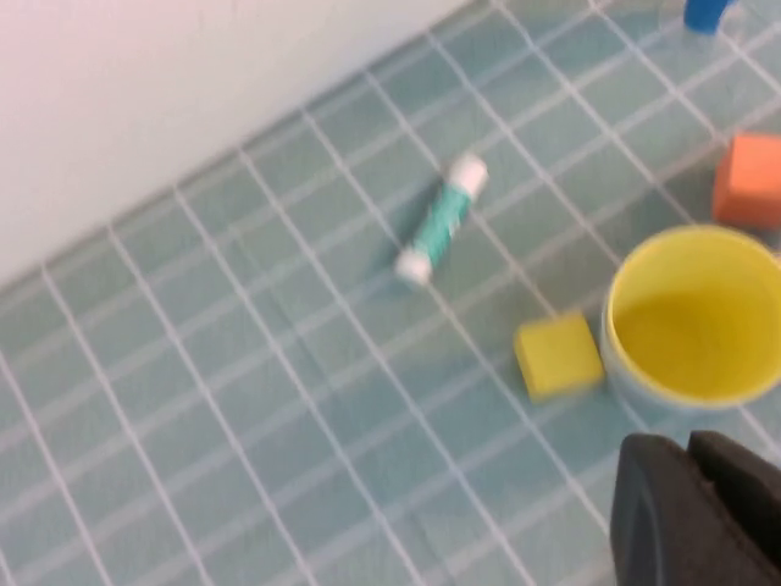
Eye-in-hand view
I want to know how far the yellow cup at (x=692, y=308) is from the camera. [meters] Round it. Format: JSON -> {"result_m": 0.39}
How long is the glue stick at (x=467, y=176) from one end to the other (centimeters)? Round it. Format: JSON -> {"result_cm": 9}
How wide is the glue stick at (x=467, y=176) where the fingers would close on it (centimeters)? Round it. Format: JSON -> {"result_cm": 2}
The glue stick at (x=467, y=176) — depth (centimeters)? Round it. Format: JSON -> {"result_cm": 45}
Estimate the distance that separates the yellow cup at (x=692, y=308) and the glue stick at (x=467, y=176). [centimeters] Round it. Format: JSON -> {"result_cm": 15}
